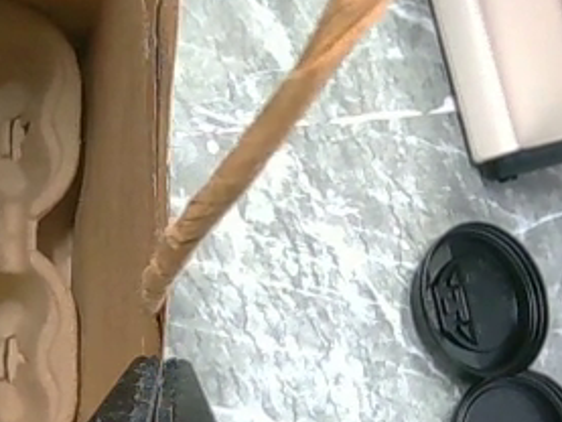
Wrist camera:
Taking 0.1 meters as the threshold, is the spot at (31, 92) beyond it from the camera?
Answer: yes
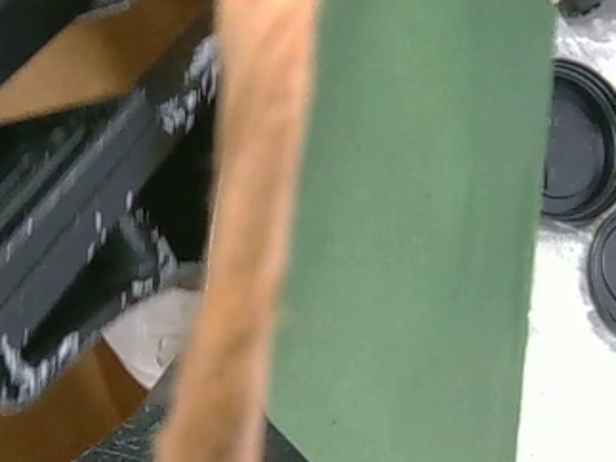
Taking 0.05 meters as the threshold, is the spot at (130, 264) beyond it from the camera?
Answer: yes
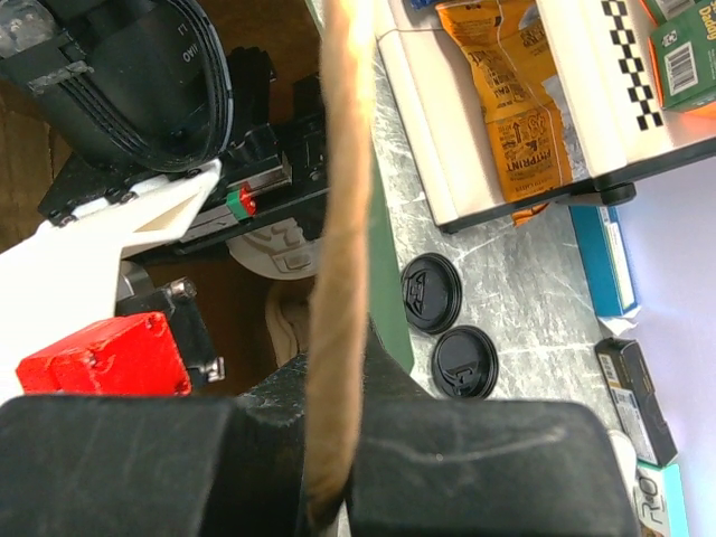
Taking 0.28 meters as the threshold, is the spot at (478, 369) beyond it from the camera?
Answer: yes
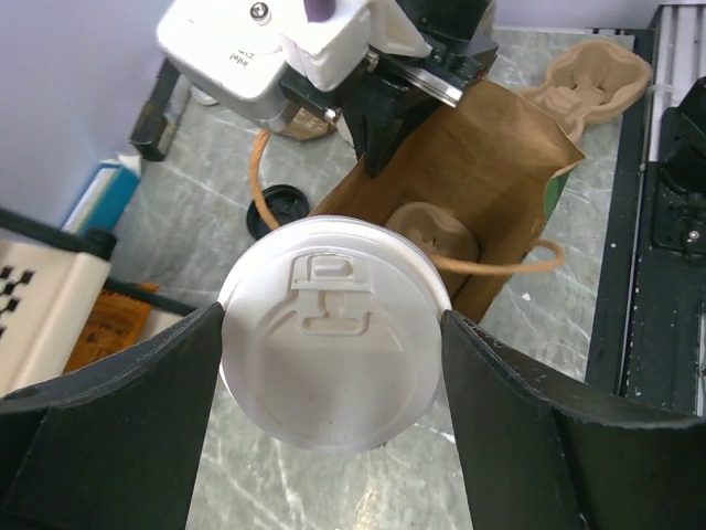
Taking 0.8 meters as the threshold, is the spot at (200, 175) beyond it from the camera?
Answer: no
